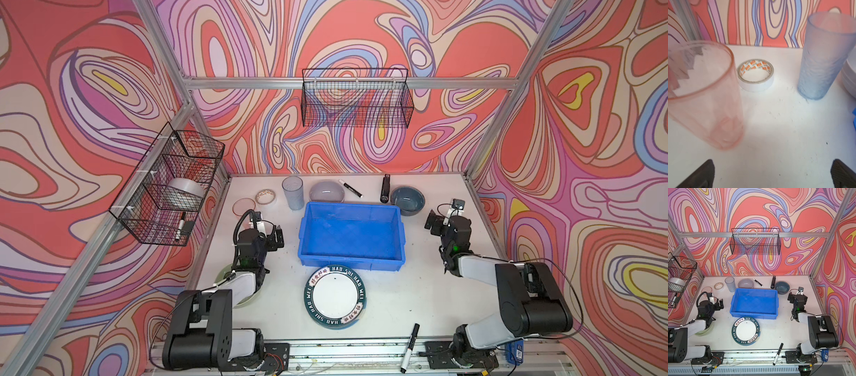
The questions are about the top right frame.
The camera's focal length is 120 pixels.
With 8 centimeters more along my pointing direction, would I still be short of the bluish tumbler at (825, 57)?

Yes.

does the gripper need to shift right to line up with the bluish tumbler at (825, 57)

Yes.

